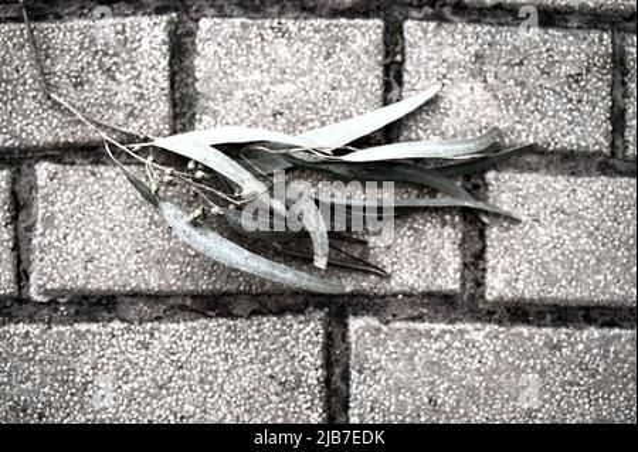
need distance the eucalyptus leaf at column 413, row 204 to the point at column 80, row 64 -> 0.213 m
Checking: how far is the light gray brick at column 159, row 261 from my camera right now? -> 0.694 m
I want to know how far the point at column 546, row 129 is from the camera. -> 0.711 m
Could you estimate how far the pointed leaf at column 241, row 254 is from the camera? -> 0.664 m
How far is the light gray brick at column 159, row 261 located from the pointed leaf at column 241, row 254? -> 0.059 m
